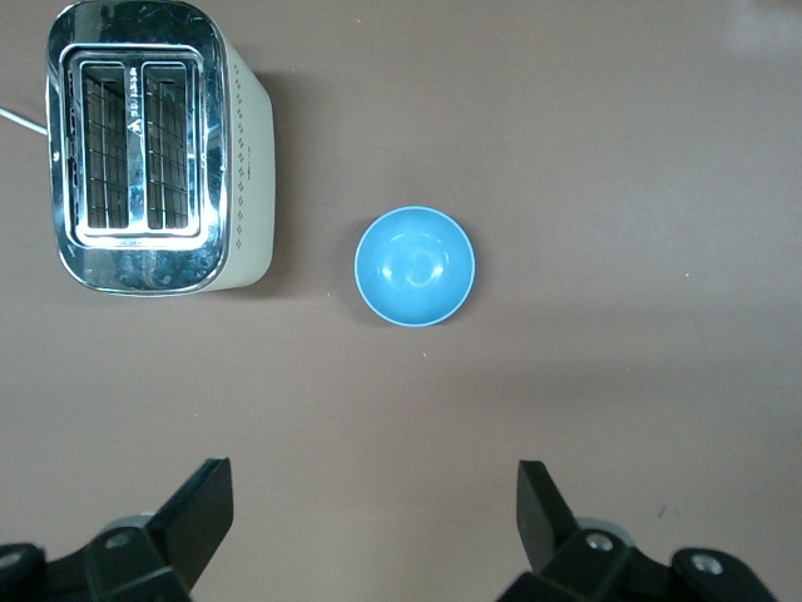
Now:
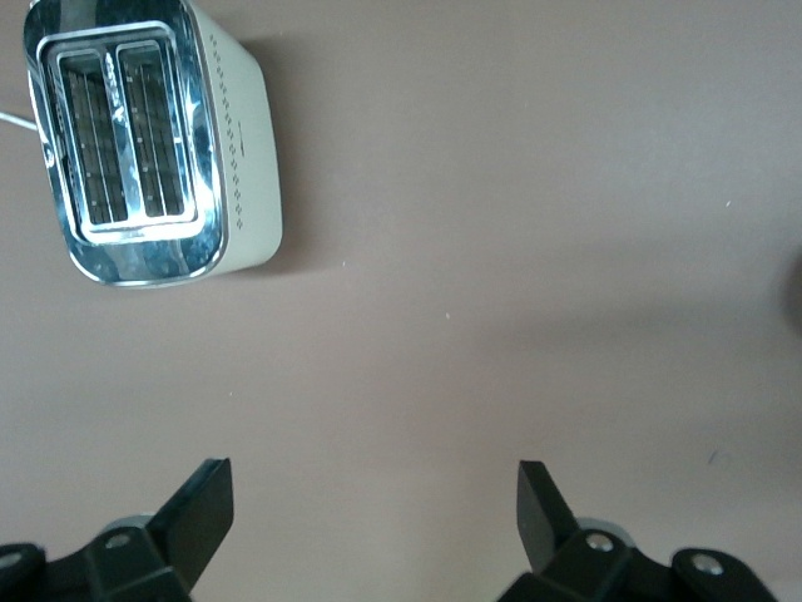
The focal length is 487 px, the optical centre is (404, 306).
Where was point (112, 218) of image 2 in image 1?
[107, 225]
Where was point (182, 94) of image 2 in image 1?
[201, 114]
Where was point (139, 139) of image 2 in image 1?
[150, 151]
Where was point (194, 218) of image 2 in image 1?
[196, 234]
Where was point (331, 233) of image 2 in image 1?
[319, 264]
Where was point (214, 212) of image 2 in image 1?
[218, 230]
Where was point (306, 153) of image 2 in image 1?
[304, 184]
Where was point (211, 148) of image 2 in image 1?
[223, 169]
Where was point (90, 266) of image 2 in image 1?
[80, 269]
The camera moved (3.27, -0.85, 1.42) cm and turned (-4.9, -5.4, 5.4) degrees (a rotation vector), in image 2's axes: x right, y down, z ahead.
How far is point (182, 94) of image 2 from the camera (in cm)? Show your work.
Match in image 1: (201, 114)
Lens distortion: small
With the camera's turn undone = (201, 114) rotated by (4.9, 5.4, -5.4) degrees = (228, 90)
Parallax in x = 228 - 182 = 46 px
Pixels from centre = 228 - 404 = -176 px
Depth = (focal length * move right - pixels from centre * move ahead) / parallax = (487 * 3.27 - (-176) * 1.42) / 46 = (1592.49 - (-249.92)) / 46 = 1842.41 / 46 = 40.1 cm
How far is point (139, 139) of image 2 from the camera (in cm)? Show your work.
Match in image 1: (150, 151)
Lens distortion: small
With the camera's turn undone = (150, 151) rotated by (4.9, 5.4, -5.4) degrees = (185, 134)
Parallax in x = 185 - 139 = 46 px
Pixels from centre = 185 - 404 = -219 px
Depth = (focal length * move right - pixels from centre * move ahead) / parallax = (487 * 3.27 - (-219) * 1.42) / 46 = (1592.49 - (-310.98)) / 46 = 1903.47 / 46 = 41.4 cm
